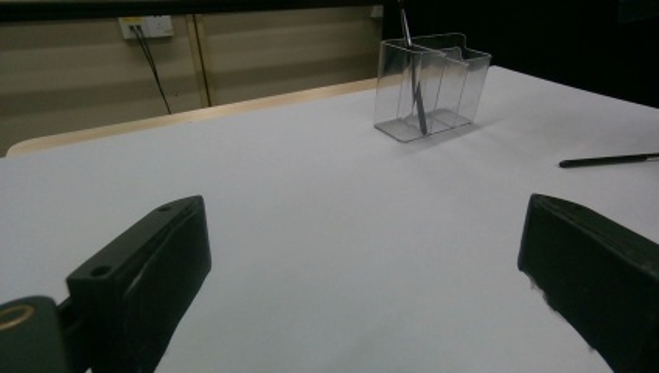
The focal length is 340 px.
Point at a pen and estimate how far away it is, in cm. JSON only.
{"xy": [585, 162], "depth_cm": 34.8}
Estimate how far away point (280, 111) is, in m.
0.457
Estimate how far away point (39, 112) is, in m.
1.166
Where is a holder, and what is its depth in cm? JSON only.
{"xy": [432, 73], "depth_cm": 35.3}
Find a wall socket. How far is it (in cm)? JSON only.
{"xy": [156, 27], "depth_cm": 123.3}
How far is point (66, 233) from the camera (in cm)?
24.9
